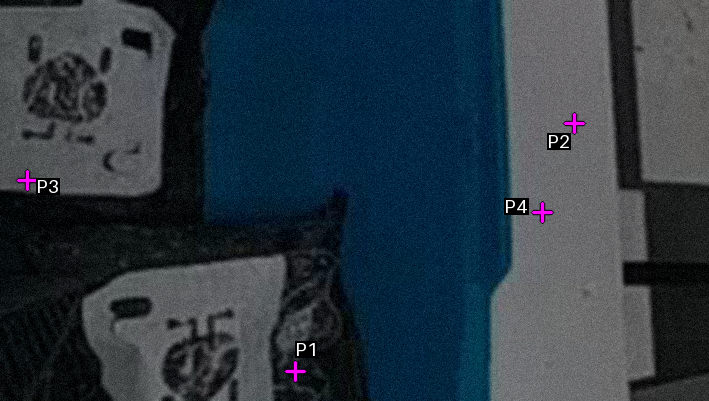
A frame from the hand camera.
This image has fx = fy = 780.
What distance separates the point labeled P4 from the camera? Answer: I'd say 0.395 metres.
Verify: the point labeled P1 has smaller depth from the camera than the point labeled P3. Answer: No.
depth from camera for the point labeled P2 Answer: Around 0.416 metres.
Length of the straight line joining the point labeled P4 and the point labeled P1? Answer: Around 0.187 metres, point to point.
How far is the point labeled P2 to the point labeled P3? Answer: Straight line: 0.297 metres.
